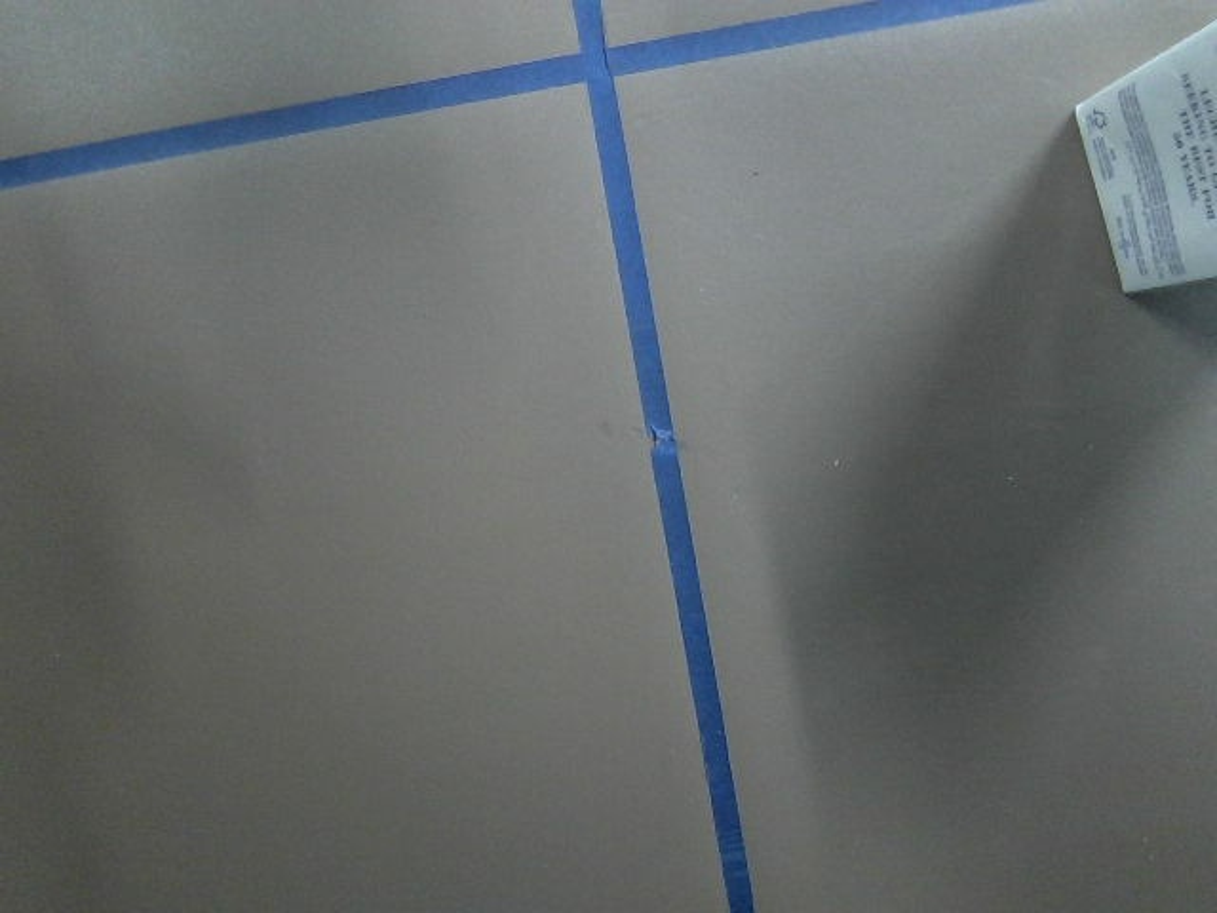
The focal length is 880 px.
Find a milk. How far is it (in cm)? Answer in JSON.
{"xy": [1160, 181], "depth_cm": 28.6}
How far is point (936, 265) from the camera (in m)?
0.323
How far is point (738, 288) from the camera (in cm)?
32.3
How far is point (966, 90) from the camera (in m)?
0.316
